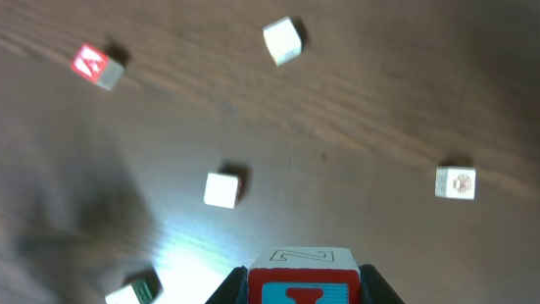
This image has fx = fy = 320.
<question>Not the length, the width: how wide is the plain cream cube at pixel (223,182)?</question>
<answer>3.2 cm</answer>
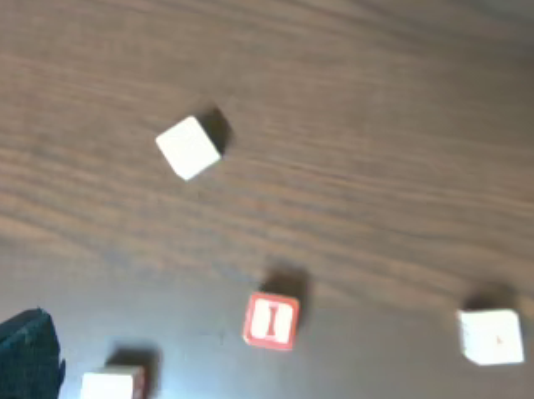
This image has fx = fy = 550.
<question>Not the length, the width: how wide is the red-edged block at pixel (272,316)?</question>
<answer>3.3 cm</answer>
